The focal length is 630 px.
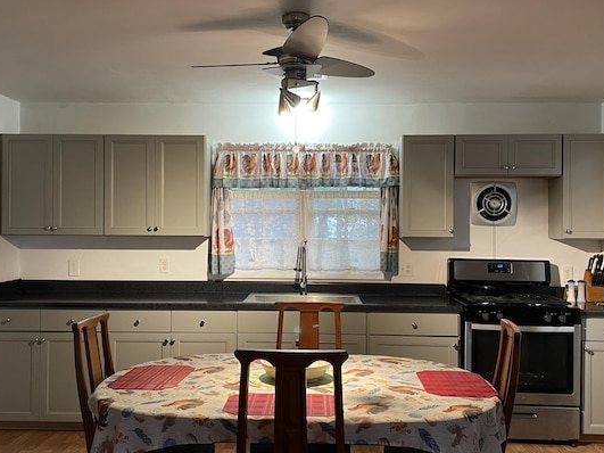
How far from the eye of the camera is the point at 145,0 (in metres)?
2.64

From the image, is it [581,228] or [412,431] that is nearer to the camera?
[412,431]

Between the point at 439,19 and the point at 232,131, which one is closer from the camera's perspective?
the point at 439,19

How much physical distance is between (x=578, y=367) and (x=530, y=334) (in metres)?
0.38

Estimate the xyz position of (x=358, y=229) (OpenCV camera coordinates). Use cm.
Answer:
(45, 2, 496)

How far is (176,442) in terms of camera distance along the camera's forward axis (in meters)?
2.28

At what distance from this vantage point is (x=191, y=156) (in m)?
4.66

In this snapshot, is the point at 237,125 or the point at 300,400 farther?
the point at 237,125

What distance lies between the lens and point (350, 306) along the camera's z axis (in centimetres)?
437

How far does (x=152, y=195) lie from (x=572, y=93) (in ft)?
10.2

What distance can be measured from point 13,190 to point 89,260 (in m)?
0.77

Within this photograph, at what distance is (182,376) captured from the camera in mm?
2821

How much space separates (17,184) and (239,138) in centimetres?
169

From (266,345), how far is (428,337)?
3.64 feet

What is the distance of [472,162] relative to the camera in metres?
4.62

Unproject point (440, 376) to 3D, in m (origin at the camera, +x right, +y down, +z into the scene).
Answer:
(0.63, 0.67, 2.87)

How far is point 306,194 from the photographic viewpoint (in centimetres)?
497

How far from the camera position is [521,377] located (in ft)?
14.1

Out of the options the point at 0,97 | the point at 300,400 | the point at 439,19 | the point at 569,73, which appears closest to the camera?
the point at 300,400

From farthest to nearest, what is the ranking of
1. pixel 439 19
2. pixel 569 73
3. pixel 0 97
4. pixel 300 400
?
pixel 0 97 > pixel 569 73 > pixel 439 19 > pixel 300 400

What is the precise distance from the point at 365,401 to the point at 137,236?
286 centimetres

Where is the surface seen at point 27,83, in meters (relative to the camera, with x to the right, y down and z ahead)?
(-1.85, -0.97, 4.23)

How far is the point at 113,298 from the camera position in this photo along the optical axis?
469 centimetres
